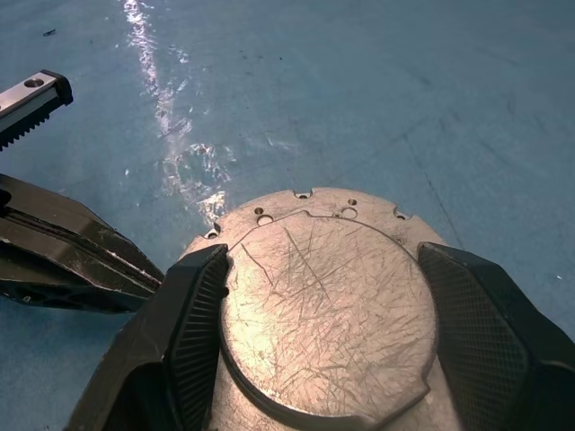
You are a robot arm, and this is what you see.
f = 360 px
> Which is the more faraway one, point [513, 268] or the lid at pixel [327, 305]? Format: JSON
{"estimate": "point [513, 268]"}
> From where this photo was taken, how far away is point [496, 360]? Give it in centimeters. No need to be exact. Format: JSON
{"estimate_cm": 7}
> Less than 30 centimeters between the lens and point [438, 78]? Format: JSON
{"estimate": true}
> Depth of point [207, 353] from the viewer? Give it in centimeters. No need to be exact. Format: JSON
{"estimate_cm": 8}
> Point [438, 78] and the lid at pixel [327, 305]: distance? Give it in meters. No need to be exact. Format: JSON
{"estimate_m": 0.19}
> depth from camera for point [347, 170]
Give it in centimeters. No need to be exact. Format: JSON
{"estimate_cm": 18}
